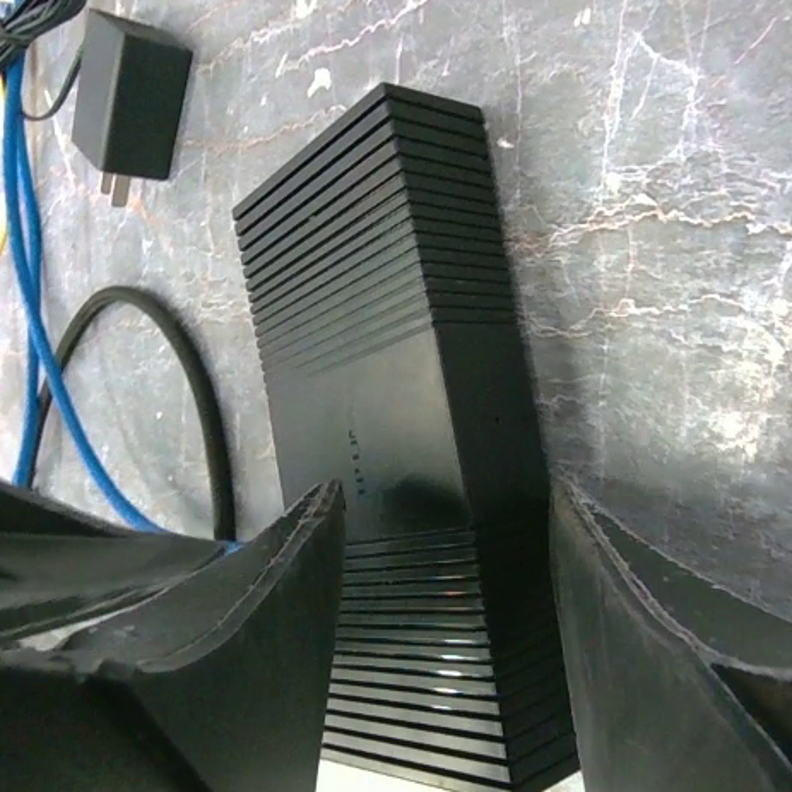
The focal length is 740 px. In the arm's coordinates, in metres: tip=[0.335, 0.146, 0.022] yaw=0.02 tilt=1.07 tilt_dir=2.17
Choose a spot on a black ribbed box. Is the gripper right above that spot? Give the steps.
Black ribbed box: pixel (370, 236)
Going straight down, the gripper lands at: (449, 496)
Offset right in the picture ≈ -0.020 m
Offset up in the picture ≈ 0.053 m
Picture right, in the arm's axes = (cos(yaw), sin(yaw)) = (cos(0.02), sin(0.02)) = (1.000, 0.020)
Picture up, in the arm's axes = (-sin(yaw), cos(yaw)) = (-0.020, 1.000)
Move = offset right × picture right + offset up × picture up = -0.020 × (1.000, 0.020) + 0.053 × (-0.020, 1.000) = (-0.021, 0.053) m
New position = tip + move = (0.335, 0.146) + (-0.021, 0.053) = (0.314, 0.199) m
Distance to move = √((-0.021)² + 0.053²) = 0.057 m
Lined up (within 0.02 m)? 0.057 ≥ 0.02, so no
